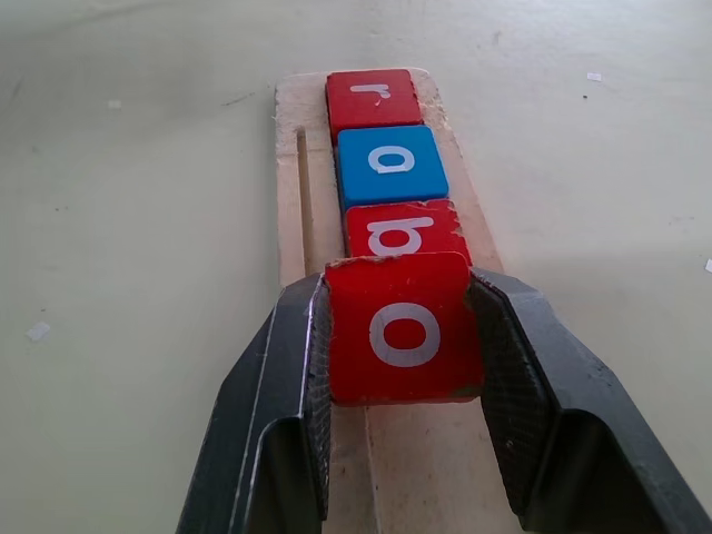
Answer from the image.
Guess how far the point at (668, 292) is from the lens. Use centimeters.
Around 11.7 centimetres
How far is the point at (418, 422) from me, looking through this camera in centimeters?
Around 10.0 centimetres
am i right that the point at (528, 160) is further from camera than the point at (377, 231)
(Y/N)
Y
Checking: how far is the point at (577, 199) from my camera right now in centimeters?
Around 13.6 centimetres
